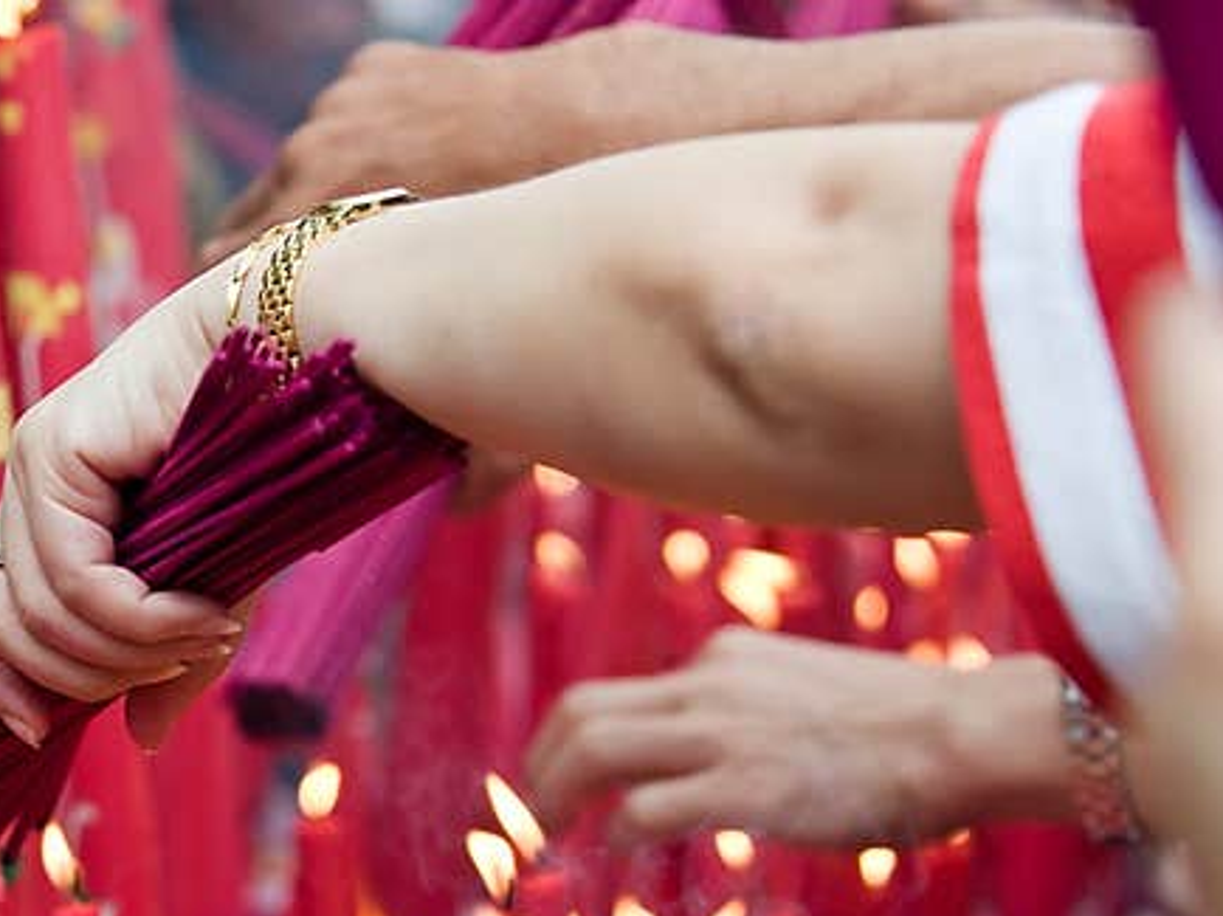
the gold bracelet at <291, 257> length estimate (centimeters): 6
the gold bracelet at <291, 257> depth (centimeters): 158
